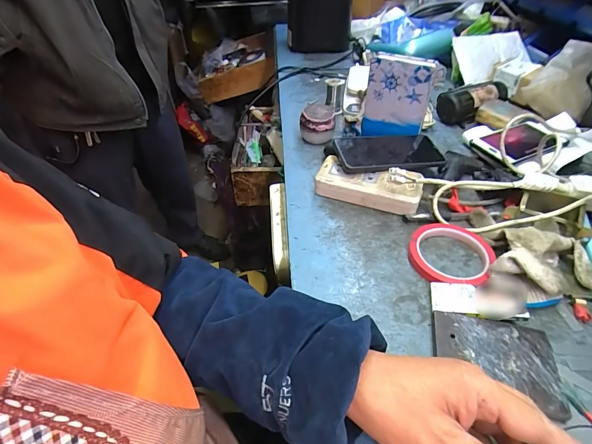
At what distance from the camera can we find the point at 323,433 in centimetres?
21.9

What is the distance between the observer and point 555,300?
0.36m

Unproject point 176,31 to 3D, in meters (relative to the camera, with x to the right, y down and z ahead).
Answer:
(-0.623, -0.991, 1.769)

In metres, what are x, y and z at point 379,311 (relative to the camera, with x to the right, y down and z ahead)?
(0.090, 0.097, 0.365)

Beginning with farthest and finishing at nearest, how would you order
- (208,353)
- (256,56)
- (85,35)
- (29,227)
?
(256,56)
(85,35)
(208,353)
(29,227)

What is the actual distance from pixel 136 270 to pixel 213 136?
1.94 metres

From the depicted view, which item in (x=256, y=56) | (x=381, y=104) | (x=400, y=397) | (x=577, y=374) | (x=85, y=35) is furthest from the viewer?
(x=256, y=56)

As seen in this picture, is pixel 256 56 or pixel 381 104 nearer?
pixel 381 104

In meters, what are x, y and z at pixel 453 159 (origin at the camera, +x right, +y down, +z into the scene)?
(0.243, -0.097, 0.523)

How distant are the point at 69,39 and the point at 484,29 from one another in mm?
894

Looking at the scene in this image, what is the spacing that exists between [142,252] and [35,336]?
0.455ft

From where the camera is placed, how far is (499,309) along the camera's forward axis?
1.125 ft

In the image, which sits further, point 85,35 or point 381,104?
point 85,35

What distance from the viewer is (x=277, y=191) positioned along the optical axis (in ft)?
1.87

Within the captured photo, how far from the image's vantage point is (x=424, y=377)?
0.23 m

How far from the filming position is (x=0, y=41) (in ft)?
1.94

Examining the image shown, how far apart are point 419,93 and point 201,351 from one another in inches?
18.42

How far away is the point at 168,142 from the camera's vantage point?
3.282 feet

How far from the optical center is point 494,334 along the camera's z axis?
332 millimetres

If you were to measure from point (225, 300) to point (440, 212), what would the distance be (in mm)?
330

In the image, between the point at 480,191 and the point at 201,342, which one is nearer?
the point at 201,342

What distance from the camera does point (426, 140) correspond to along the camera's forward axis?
63.6 cm

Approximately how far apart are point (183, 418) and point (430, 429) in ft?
0.52
